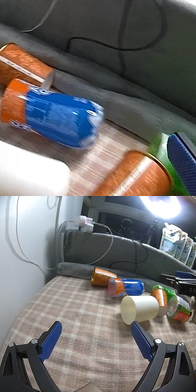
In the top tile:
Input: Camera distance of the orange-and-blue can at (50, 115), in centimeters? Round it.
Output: 23 centimeters
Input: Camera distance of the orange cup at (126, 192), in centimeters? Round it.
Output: 17 centimeters
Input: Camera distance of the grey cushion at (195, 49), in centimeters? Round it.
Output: 23 centimeters
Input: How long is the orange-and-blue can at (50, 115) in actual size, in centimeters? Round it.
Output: 12 centimeters
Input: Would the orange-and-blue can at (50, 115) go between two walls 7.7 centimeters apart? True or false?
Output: true
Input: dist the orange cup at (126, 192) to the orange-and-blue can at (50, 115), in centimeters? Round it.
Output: 12 centimeters
